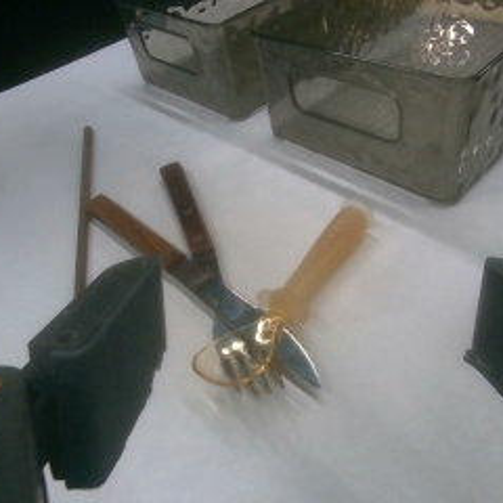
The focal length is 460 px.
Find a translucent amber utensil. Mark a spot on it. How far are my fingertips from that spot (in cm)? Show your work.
Where the fingertips would meet: pixel (314, 278), depth ≈ 11.2 cm
Translucent amber utensil: pixel (233, 361), depth ≈ 20.7 cm
Forward = object depth - fingertip depth = 20.7 - 11.2 = 9.5 cm
Right of the fingertips ≈ -2.9 cm
Down from the fingertips ≈ 4.3 cm
Distance = sqrt(forward^2 + right^2 + down^2) = sqrt(9.5^2 + (-2.9)^2 + 4.3^2) = 10.8 cm
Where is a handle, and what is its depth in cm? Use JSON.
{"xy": [338, 239], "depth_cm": 23.9}
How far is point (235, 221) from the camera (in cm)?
28.2
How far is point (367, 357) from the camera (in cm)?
20.2
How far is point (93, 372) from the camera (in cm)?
6.6
